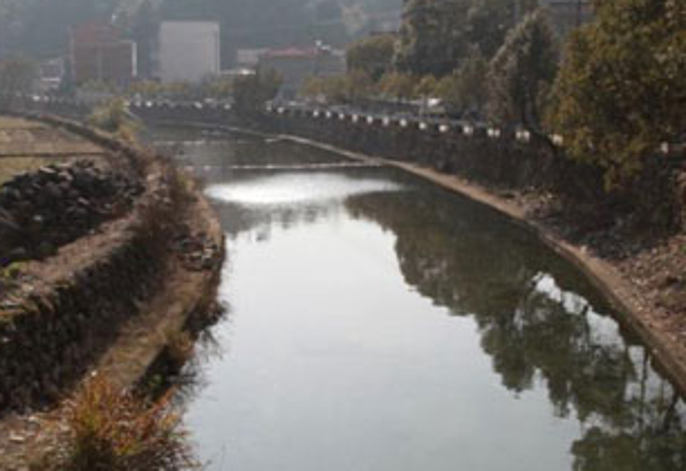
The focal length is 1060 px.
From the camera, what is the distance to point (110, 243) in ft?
63.8

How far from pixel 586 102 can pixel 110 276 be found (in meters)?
12.0

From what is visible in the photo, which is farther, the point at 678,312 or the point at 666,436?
the point at 678,312

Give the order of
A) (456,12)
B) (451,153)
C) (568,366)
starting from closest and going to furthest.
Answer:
1. (568,366)
2. (451,153)
3. (456,12)

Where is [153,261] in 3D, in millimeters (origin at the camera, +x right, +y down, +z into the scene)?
(-3893, 531, 21620)

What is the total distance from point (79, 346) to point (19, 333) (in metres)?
2.49

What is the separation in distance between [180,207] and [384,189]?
1718 centimetres

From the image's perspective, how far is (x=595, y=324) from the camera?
2225 cm

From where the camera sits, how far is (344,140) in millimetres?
62094

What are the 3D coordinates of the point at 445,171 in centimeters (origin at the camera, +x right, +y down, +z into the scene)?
(443, -278, 4652)

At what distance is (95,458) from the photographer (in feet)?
33.0

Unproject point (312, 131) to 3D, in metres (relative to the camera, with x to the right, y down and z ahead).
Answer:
(-1.97, -6.70, 68.29)

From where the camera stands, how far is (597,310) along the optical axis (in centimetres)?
2334

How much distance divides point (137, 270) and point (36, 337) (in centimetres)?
639

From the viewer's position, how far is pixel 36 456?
9.95 meters

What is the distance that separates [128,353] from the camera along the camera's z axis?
16.3 m

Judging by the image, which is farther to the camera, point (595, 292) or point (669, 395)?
point (595, 292)

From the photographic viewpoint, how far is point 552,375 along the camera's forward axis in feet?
61.6

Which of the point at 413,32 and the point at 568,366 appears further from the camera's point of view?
the point at 413,32

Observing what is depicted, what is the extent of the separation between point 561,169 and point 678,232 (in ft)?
29.6

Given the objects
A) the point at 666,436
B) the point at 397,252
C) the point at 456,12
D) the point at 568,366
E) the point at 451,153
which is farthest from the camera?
the point at 456,12

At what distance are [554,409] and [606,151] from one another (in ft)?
32.3

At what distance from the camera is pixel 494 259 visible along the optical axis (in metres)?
29.3
